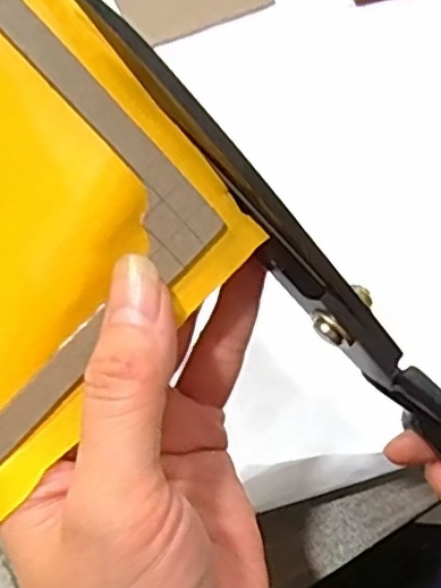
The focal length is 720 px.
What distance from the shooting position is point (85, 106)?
18.7cm

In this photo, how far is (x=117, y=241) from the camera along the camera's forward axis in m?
0.193

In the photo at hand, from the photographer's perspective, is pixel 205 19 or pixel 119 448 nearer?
pixel 119 448

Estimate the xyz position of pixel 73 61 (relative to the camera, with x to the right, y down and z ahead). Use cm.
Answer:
(-3.4, -5.4, 18.5)

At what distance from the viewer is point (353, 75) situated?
1.670 ft

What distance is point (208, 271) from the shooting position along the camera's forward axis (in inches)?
7.96

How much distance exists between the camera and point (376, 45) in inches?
20.02

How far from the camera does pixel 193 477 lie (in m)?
0.218

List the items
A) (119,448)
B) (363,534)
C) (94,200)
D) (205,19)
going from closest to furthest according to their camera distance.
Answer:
(119,448) < (94,200) < (363,534) < (205,19)

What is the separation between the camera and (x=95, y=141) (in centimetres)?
18.9

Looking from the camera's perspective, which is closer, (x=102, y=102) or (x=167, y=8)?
(x=102, y=102)

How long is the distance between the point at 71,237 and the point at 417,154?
0.378 metres

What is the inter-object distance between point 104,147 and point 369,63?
1.198 ft

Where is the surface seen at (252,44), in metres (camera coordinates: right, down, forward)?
(0.023, -0.165, 0.508)

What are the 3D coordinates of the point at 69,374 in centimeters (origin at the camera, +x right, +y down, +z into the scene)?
(-3.9, 2.1, 19.2)

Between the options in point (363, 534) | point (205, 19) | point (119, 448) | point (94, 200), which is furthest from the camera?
point (205, 19)

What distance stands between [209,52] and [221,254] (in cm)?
33.7

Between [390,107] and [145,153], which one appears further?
[390,107]

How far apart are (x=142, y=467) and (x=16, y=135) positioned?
0.085 meters

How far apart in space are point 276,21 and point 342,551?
0.356 meters

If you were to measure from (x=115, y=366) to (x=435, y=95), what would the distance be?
409 mm

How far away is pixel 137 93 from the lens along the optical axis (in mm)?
190

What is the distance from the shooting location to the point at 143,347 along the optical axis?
0.586 feet
